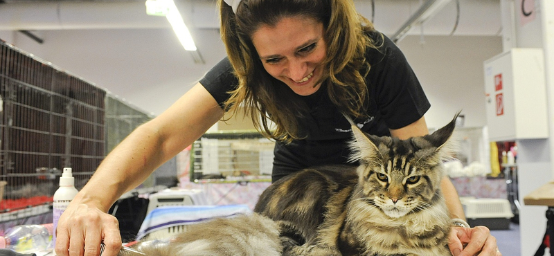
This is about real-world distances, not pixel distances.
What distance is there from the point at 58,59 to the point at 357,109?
26.1ft

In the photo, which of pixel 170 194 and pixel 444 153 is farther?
pixel 170 194

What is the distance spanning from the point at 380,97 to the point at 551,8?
2.57 m

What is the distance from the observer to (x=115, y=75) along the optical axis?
744 cm

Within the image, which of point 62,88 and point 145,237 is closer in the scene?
point 145,237

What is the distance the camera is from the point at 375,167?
86cm

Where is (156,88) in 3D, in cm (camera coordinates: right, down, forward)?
(-228, -74, 736)

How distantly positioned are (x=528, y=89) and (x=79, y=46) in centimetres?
743

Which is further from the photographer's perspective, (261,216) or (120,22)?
(120,22)

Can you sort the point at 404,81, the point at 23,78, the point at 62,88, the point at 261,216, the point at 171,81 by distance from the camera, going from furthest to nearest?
the point at 171,81 > the point at 62,88 > the point at 23,78 > the point at 404,81 > the point at 261,216

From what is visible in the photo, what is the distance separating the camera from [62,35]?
24.9 feet

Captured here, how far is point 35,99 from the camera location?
2125 millimetres

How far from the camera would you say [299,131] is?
4.00ft

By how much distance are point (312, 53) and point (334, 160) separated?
362 millimetres

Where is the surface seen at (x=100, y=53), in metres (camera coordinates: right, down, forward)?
(-3.41, -1.43, 7.52)

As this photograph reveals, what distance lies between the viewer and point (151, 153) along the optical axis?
3.50 feet

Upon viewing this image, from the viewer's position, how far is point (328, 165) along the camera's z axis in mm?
1148

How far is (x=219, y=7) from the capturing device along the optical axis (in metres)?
1.10

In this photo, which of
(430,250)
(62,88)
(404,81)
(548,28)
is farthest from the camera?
(548,28)

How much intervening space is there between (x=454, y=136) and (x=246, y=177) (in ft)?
8.04

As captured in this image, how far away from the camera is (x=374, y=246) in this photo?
781 mm

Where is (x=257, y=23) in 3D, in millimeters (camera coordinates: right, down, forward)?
(-50, -262, 980)

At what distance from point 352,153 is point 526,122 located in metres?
2.63
